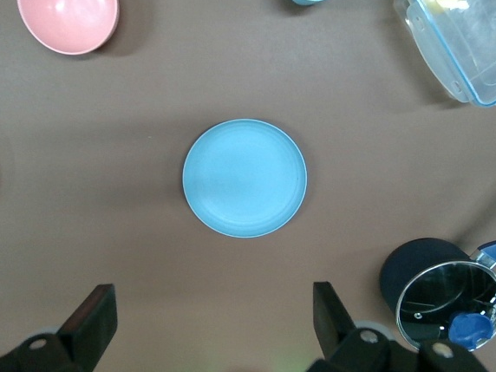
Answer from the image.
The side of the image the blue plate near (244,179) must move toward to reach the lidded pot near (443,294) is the right.
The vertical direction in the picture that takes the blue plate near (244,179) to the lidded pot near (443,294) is down.
